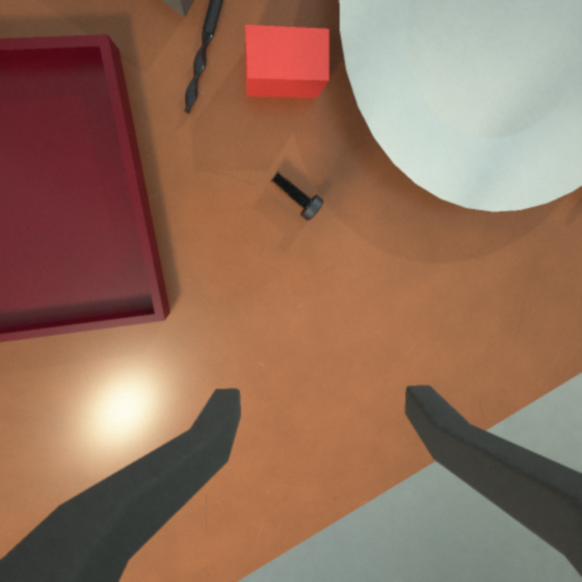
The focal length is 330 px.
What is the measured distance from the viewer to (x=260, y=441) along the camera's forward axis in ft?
0.781

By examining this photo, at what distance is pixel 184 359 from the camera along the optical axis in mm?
216

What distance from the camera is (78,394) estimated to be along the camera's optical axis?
0.212 meters

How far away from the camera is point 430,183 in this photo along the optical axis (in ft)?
0.624

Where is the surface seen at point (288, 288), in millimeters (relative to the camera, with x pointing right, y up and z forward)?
(-2, 2, 214)

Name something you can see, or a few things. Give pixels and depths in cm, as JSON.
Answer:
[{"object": "bolt", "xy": [299, 196], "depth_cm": 19.1}, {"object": "block", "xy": [286, 60], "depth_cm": 16.0}, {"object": "plate", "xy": [472, 95], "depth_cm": 19.8}]

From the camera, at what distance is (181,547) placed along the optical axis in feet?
0.820

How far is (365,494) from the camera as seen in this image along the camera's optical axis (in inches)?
10.33

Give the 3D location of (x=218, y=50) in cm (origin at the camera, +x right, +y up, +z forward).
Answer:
(-3.8, 12.8, 17.8)

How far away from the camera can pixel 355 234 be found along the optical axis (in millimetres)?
212

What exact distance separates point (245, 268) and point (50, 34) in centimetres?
15.2

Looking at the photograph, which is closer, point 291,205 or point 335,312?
point 291,205

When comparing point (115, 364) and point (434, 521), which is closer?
point (115, 364)

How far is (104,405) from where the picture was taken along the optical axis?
21.6 centimetres

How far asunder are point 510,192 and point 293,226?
132 millimetres

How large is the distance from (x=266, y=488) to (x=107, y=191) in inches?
8.95

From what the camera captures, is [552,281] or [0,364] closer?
[0,364]

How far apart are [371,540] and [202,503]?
1.196 m
